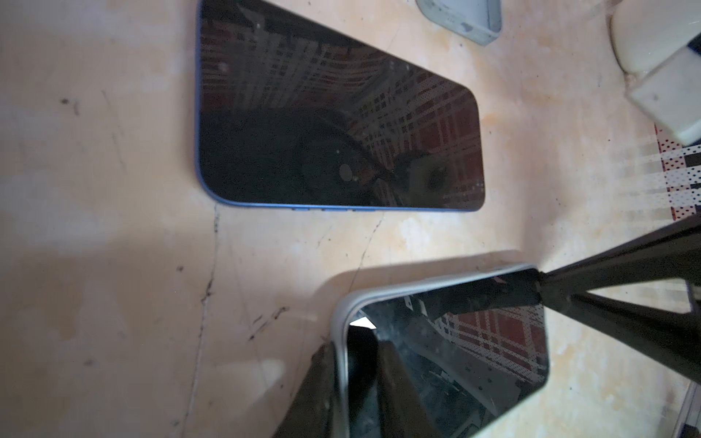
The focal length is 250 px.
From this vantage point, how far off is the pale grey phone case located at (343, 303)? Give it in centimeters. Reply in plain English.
10.0 cm or so.
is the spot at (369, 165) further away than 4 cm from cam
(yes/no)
yes
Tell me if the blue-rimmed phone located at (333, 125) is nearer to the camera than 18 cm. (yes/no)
yes
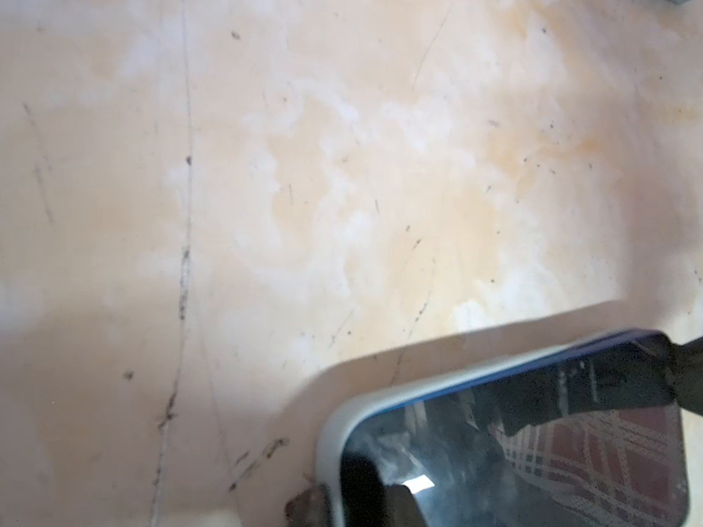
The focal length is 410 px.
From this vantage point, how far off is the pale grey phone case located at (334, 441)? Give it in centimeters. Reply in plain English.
9.3 cm or so.
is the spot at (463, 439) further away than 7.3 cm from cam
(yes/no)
yes
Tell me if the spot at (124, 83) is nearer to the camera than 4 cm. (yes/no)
no
